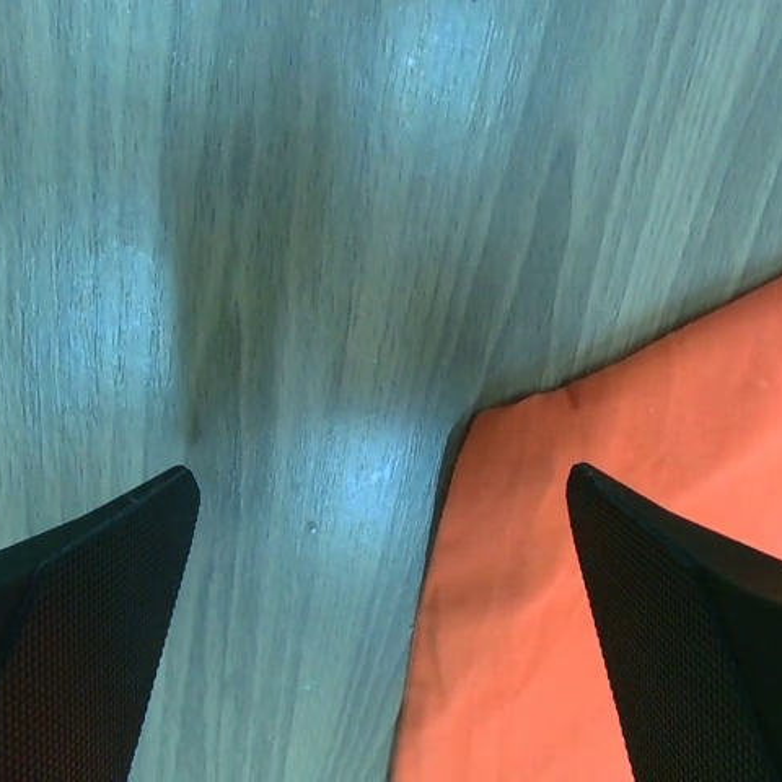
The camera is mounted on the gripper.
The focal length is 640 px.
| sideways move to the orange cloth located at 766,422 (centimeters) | 11.0 to the right |
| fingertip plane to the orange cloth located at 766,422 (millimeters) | 29 |
